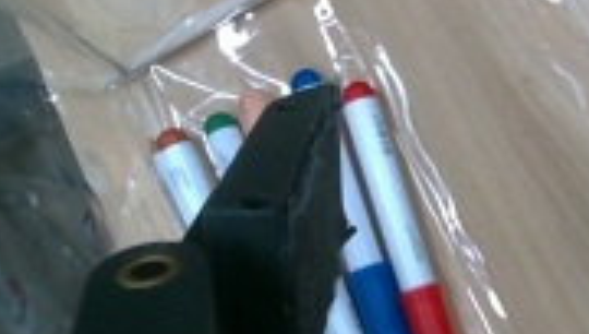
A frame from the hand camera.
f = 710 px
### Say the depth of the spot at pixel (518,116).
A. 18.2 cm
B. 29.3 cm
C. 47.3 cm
B

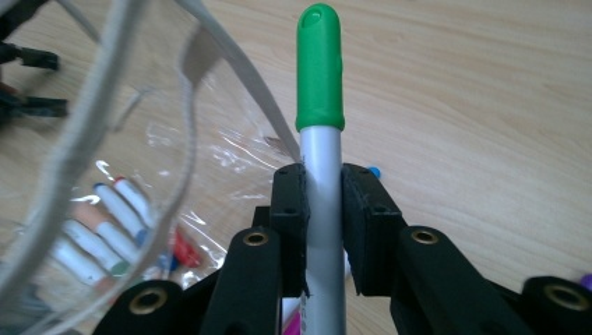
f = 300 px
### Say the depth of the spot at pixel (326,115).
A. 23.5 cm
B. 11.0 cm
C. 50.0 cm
B

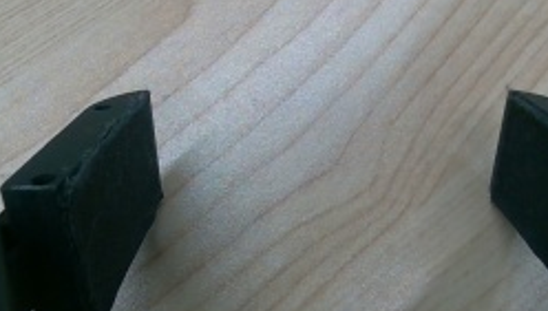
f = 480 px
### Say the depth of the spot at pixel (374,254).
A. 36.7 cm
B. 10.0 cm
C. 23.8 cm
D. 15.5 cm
B

